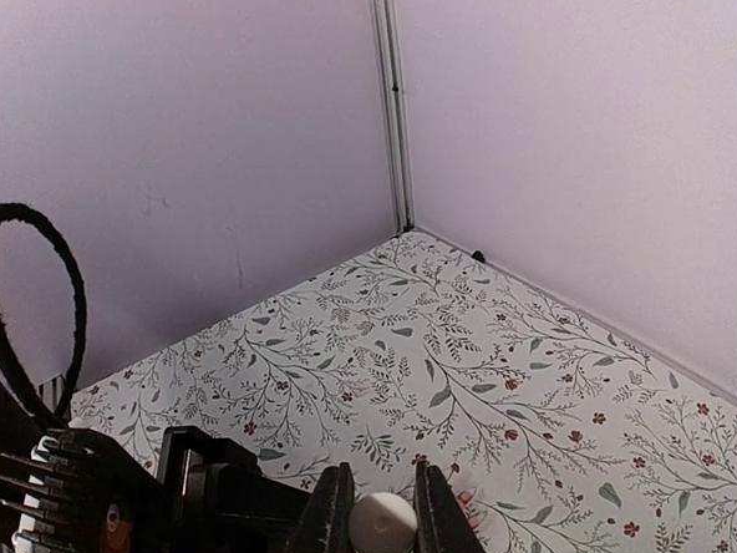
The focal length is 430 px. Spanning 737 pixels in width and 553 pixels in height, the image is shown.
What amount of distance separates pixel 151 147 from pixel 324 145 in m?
0.299

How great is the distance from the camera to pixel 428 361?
543 mm

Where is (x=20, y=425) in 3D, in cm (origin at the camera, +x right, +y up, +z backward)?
(-7.6, -3.3, -6.7)

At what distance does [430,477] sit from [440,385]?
0.439 m

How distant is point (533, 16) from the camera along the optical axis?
0.449m

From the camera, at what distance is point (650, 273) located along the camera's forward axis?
0.470 metres

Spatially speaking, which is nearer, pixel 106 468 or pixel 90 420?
pixel 106 468

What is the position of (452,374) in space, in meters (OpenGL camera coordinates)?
(0.105, -0.123, -0.518)

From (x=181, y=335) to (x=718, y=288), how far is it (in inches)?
32.35

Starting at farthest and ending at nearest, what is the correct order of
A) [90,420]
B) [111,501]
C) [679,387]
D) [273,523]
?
[90,420]
[679,387]
[273,523]
[111,501]

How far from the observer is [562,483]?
367mm

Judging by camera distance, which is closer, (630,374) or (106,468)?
(106,468)

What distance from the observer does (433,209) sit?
2.640 ft

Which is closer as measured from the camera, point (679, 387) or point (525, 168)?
point (679, 387)

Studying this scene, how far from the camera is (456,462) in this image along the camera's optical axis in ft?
1.355

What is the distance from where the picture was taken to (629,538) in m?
0.298

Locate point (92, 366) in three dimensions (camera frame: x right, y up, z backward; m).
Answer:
(-0.478, -0.159, -0.619)

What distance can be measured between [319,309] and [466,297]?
0.230 meters

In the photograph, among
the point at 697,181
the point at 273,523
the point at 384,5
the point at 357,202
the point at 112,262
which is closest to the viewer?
the point at 273,523

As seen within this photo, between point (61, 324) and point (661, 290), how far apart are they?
2.911 feet

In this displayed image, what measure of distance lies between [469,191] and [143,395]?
2.008ft

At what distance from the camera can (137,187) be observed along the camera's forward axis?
0.565 metres

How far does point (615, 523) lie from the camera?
31.6 centimetres
